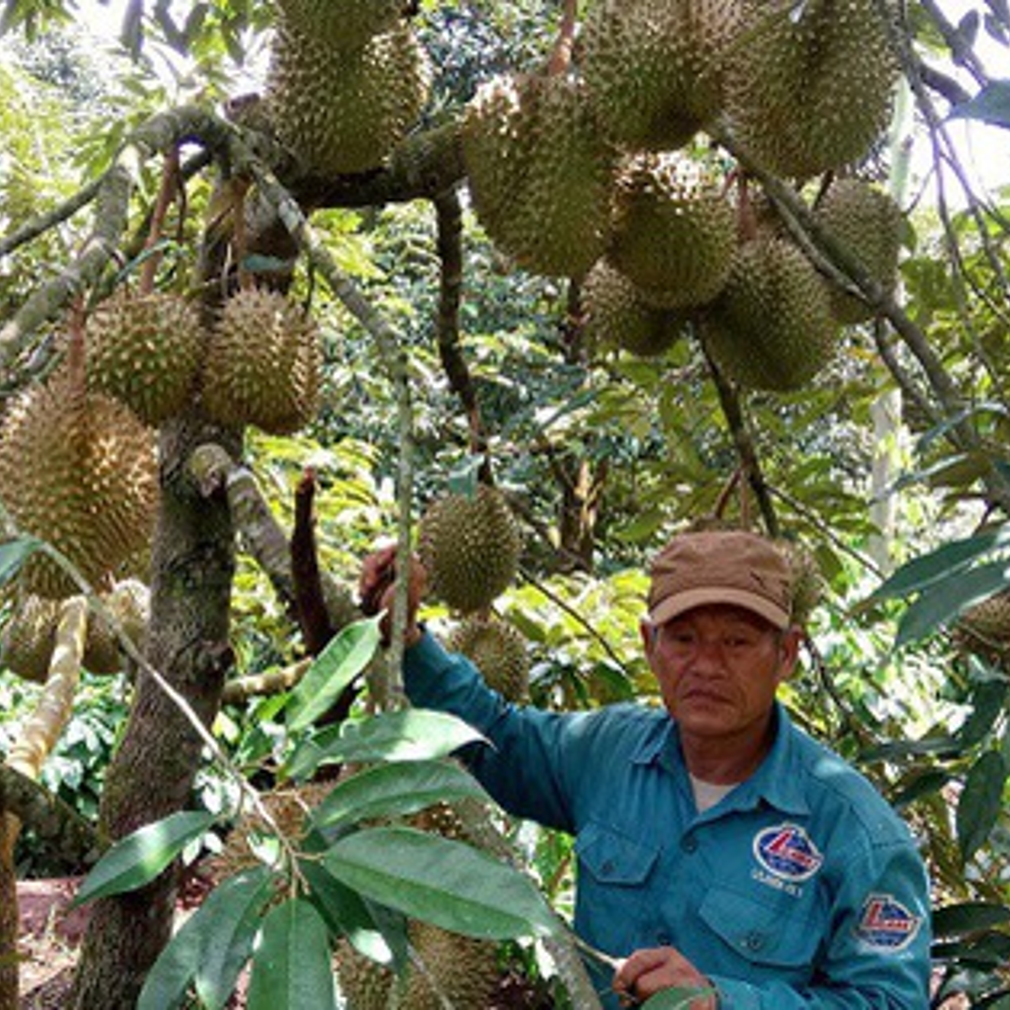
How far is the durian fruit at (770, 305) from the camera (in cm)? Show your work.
Edges: (770, 235), (770, 392)
True size ≈ 18.5 cm
Size in the image = 392 - 235 = 157 px
Focal length ≈ 1400 px
Distance = focal length · true size / size in the image = 1400 · 18.5 / 157 = 165.0 cm
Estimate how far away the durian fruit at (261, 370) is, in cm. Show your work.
Edges: (261, 287), (261, 431)
True size ≈ 12.5 cm
Size in the image = 431 - 287 = 144 px
Distance = focal length · true size / size in the image = 1400 · 12.5 / 144 = 121.5 cm
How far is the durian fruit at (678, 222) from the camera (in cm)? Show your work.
Edges: (671, 152), (671, 310)
True size ≈ 16.7 cm
Size in the image = 310 - 152 = 158 px
Distance = focal length · true size / size in the image = 1400 · 16.7 / 158 = 148.0 cm
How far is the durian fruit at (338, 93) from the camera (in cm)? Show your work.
Edges: (265, 101), (425, 101)
True size ≈ 15.4 cm
Size in the image = 425 - 265 = 160 px
Distance = focal length · true size / size in the image = 1400 · 15.4 / 160 = 134.8 cm
